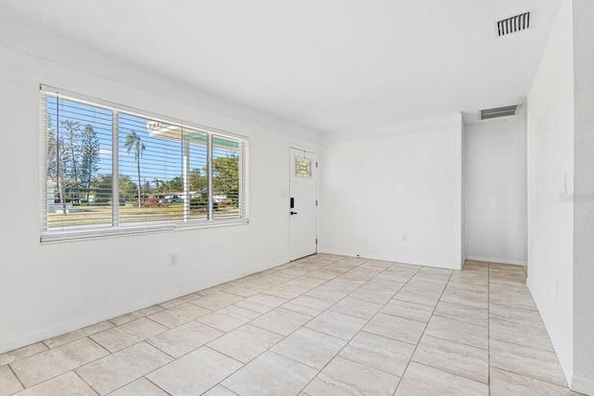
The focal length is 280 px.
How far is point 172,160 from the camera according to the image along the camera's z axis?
11.4ft

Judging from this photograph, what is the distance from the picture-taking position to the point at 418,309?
10.0ft

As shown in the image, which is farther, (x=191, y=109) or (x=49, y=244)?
(x=191, y=109)

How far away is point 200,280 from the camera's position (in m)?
3.70

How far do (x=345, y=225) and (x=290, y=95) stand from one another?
3058mm

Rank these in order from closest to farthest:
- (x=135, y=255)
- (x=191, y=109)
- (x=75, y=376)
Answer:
(x=75, y=376) → (x=135, y=255) → (x=191, y=109)

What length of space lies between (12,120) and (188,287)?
234 centimetres

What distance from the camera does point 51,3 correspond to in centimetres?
207

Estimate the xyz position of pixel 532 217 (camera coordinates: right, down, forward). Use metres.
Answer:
(2.83, 0.23, 3.38)

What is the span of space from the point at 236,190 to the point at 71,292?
2.29 m

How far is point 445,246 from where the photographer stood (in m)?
4.82

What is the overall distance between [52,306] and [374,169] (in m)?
5.01

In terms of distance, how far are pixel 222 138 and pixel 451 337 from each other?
358 centimetres

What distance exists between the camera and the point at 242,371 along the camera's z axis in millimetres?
1980

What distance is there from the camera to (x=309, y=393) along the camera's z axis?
1.75 metres

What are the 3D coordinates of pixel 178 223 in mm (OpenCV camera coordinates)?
(-1467, 321, 3539)

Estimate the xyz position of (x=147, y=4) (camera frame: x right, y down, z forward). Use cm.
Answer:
(-108, -140, 205)

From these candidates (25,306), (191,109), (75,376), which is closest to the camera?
(75,376)

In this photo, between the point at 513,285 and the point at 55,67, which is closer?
the point at 55,67

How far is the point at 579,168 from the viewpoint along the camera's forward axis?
1745 mm

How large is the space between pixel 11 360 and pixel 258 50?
318cm

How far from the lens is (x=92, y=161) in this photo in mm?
2761
